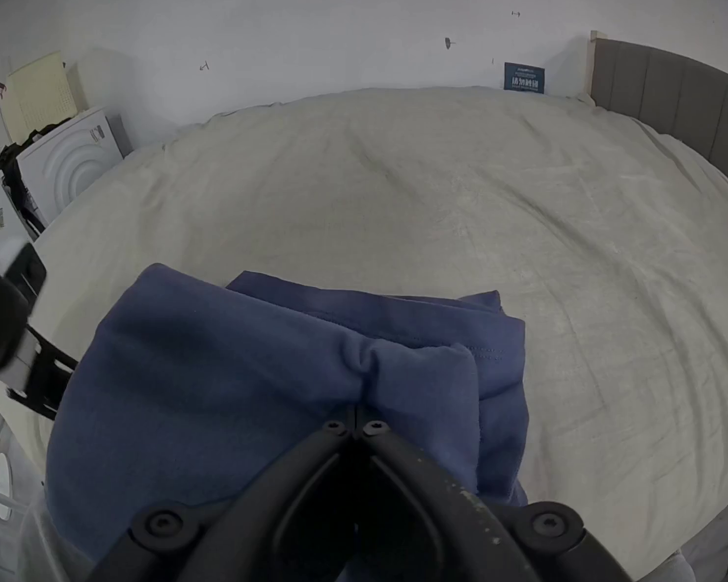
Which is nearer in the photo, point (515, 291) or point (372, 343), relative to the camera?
point (372, 343)

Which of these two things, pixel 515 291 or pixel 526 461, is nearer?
pixel 526 461

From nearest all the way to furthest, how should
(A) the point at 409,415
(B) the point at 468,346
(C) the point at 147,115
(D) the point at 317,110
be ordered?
(A) the point at 409,415 < (B) the point at 468,346 < (D) the point at 317,110 < (C) the point at 147,115

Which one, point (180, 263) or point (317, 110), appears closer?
point (180, 263)

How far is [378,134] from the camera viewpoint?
0.370 m

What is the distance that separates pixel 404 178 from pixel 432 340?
0.200m

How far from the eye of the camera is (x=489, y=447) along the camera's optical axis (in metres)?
0.096

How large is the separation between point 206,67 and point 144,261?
1.160 metres

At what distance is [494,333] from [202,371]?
0.128m

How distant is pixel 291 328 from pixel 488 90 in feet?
3.243

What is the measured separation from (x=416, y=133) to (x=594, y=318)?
0.341 metres

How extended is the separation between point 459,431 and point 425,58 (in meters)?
1.144

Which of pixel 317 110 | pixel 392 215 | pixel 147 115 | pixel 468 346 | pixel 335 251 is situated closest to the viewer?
pixel 468 346

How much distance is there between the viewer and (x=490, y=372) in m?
0.106

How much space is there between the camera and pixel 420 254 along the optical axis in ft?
0.619

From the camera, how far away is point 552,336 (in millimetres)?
135

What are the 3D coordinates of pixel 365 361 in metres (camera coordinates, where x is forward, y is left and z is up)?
(0.102, -0.001, -0.026)

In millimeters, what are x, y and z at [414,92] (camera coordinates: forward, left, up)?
(671, -149, 576)

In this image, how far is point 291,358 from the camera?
10.4 centimetres

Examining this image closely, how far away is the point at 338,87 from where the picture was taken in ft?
2.887

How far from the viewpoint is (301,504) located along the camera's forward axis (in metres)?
0.054

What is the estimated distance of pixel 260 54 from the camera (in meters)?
0.776

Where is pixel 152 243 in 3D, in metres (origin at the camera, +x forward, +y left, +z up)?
(0.243, 0.229, 0.051)
